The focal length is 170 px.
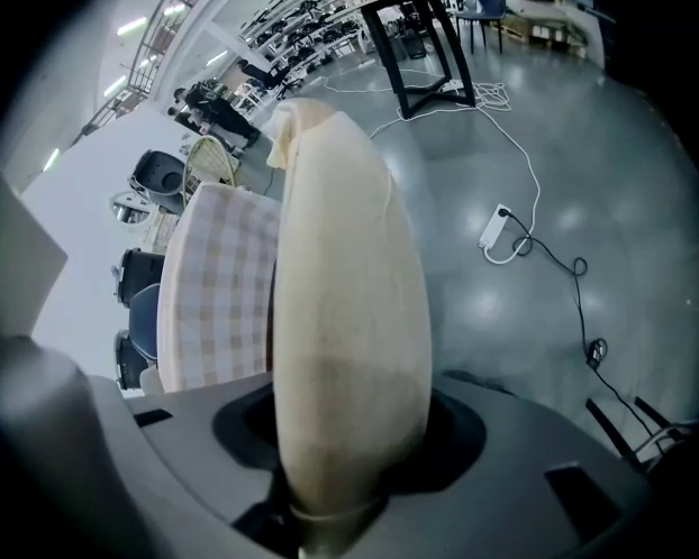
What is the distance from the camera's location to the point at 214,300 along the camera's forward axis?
30.8 cm

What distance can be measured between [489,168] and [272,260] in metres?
0.98

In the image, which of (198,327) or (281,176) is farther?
(281,176)

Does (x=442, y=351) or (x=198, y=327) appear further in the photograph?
(x=442, y=351)

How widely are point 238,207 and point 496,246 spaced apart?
85.2 centimetres

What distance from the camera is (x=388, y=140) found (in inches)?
33.86

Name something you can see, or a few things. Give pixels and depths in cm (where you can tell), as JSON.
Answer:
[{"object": "power strip", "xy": [493, 228], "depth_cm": 51.6}, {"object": "rounded wooden rail", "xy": [345, 330]}]

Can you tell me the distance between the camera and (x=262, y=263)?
0.43 m

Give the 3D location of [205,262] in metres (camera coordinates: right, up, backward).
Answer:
(-0.308, 0.040, -0.298)

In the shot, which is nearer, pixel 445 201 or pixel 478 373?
pixel 478 373

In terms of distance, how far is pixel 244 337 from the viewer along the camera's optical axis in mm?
358

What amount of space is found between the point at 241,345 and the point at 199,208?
33.0 centimetres

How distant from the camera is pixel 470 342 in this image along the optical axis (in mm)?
506

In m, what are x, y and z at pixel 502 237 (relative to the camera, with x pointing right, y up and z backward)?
(0.587, 0.166, -0.514)

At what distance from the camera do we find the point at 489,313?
495mm

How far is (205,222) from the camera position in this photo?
300 millimetres

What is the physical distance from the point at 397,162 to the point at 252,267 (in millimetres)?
879

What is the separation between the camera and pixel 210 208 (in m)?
0.31
